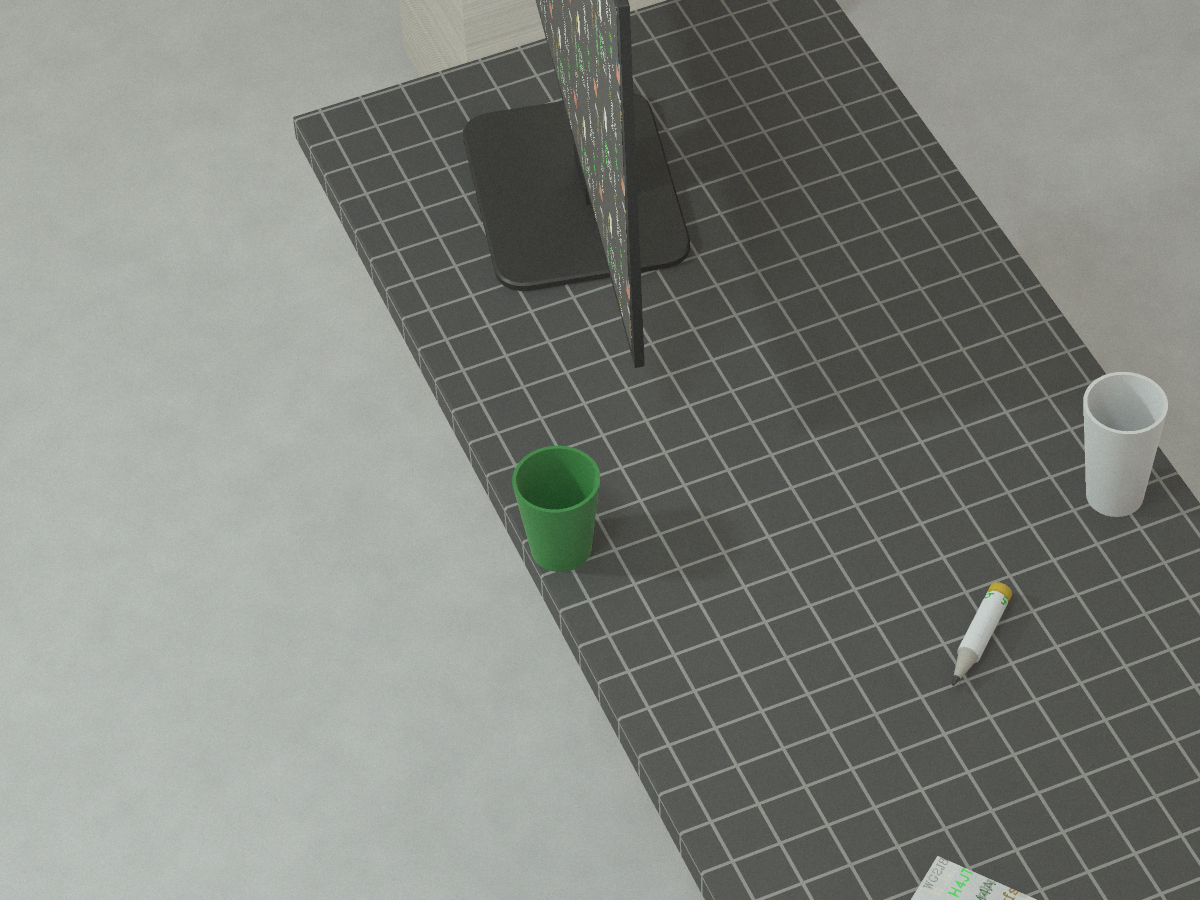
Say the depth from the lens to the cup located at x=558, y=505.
2.69 m
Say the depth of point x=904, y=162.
2.97 m
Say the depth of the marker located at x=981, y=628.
2.60 m
